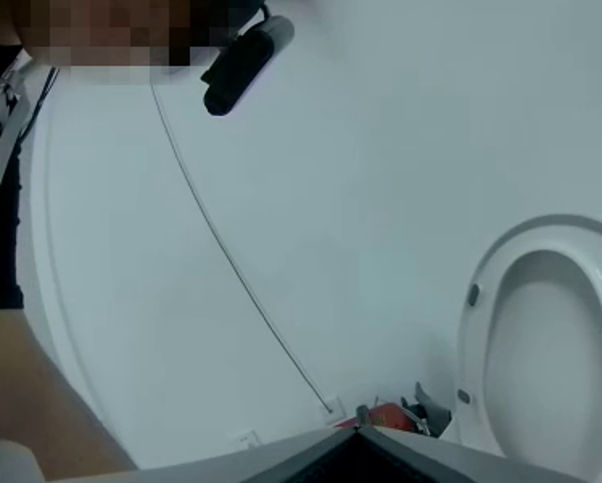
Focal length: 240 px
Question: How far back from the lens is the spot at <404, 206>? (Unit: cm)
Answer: Close to 91.7 centimeters.

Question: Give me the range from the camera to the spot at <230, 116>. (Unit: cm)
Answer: 99.7 centimeters, roughly.

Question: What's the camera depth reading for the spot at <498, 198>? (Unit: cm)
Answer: About 52.7 centimeters.

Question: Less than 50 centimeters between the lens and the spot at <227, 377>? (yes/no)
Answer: no

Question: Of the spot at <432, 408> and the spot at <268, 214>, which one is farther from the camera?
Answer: The spot at <268, 214>, by depth.

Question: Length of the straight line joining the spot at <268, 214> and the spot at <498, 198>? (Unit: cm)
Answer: Around 72.1 centimeters, point to point.

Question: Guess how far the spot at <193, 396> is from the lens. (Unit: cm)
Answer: Estimated at 73.8 centimeters.

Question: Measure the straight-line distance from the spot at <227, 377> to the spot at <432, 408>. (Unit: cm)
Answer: Roughly 66.9 centimeters.

